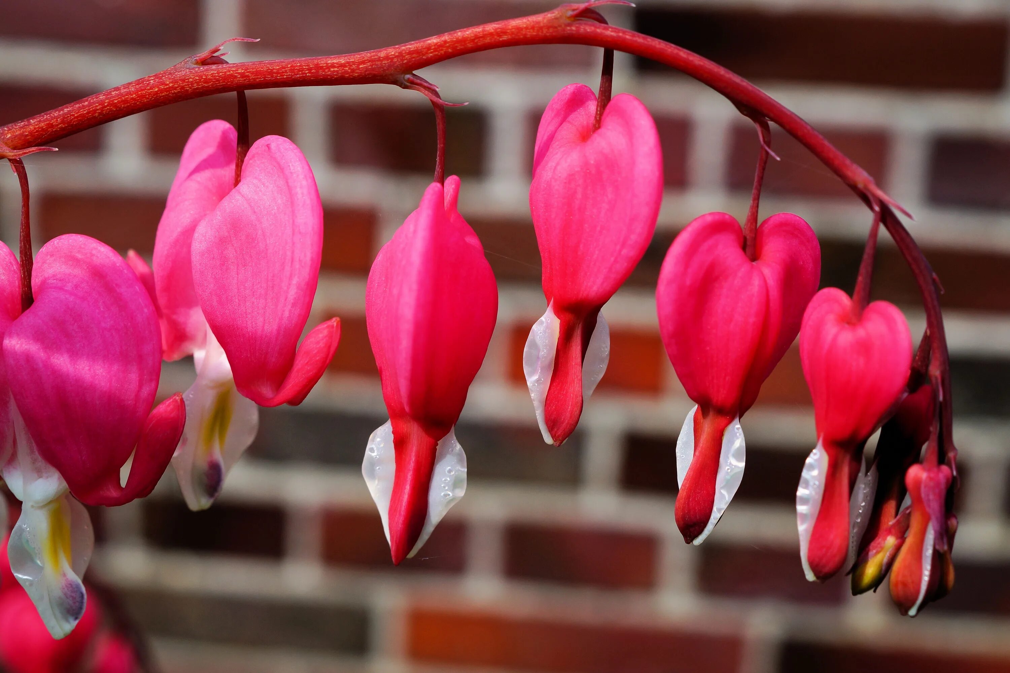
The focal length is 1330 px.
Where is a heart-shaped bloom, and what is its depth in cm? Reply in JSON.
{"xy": [237, 293], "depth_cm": 10.6}
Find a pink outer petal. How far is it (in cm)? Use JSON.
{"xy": [264, 271], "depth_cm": 10.6}
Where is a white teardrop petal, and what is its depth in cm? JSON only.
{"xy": [212, 429], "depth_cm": 11.9}
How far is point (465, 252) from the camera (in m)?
0.100
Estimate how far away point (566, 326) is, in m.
0.105
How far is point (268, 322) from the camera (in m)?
0.106
